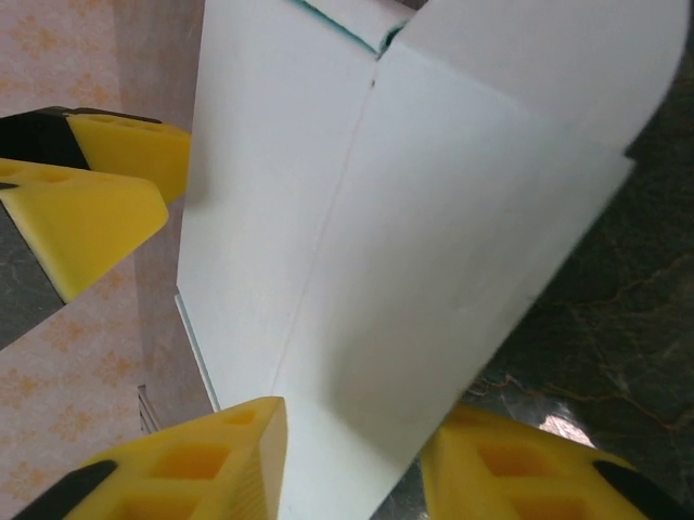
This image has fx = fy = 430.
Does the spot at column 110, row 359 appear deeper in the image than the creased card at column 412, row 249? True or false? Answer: true
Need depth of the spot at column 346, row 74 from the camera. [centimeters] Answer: About 8.1 centimeters from the camera.
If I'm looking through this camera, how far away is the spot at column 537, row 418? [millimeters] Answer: Depth: 98 millimeters.
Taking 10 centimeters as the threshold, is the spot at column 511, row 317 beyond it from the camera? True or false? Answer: false
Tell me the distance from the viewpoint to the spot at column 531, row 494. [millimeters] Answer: It's about 58 millimeters away.
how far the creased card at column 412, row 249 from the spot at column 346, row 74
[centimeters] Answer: I'd say 3.7 centimeters.
